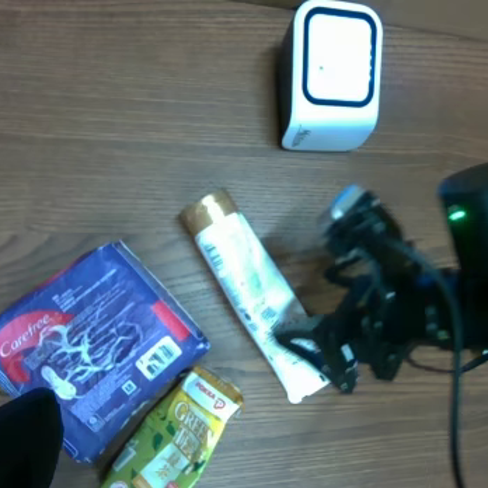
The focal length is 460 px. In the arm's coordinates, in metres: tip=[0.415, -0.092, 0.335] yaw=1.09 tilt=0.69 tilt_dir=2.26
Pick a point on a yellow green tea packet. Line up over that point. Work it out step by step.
Yellow green tea packet: pixel (167, 453)
Going straight down, the gripper lands at: (179, 351)
Offset right in the image ≈ -0.004 m
Offset up in the image ≈ -0.081 m
Image right, in the arm's axes = (cos(yaw), sin(yaw)) = (cos(1.09), sin(1.09)) = (0.462, 0.887)
Image up, in the arm's axes = (-sin(yaw), cos(yaw)) = (-0.887, 0.462)
Move = offset right · image right + offset up · image up = -0.004 · (0.462, 0.887) + (-0.081) · (-0.887, 0.462) = (0.070, -0.041) m
Target = tip + move = (0.415, -0.092) + (0.070, -0.041) = (0.485, -0.133) m
Length of the move = √(0.070² + (-0.041)²) = 0.081 m
Lined up to begin with (within 0.02 m)? 0.081 ≥ 0.02, so no
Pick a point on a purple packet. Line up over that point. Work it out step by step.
Purple packet: pixel (96, 338)
Going straight down, the gripper lands at: (179, 351)
Offset right in the image ≈ -0.064 m
Offset up in the image ≈ 0.010 m
Image right, in the arm's axes = (cos(yaw), sin(yaw)) = (cos(1.09), sin(1.09)) = (0.462, 0.887)
Image up, in the arm's axes = (-sin(yaw), cos(yaw)) = (-0.887, 0.462)
Move = offset right · image right + offset up · image up = -0.064 · (0.462, 0.887) + 0.010 · (-0.887, 0.462) = (-0.038, -0.052) m
Target = tip + move = (0.415, -0.092) + (-0.038, -0.052) = (0.377, -0.144) m
Length of the move = √((-0.038)² + (-0.052)²) = 0.064 m
Lined up to begin with (within 0.02 m)? 0.064 ≥ 0.02, so no
